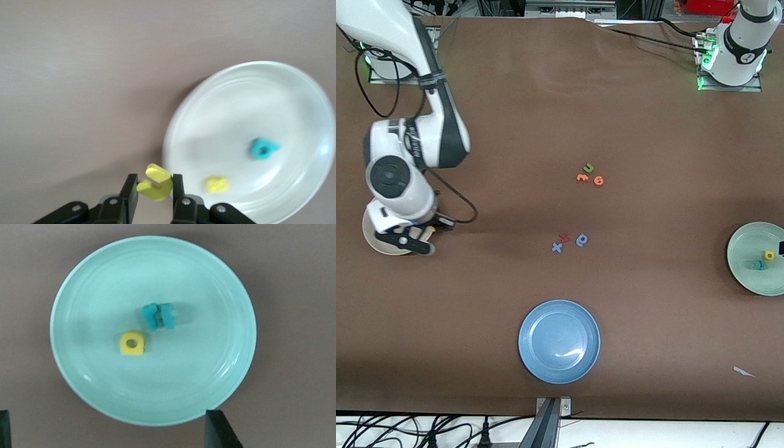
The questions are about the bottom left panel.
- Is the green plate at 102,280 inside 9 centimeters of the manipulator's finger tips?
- no
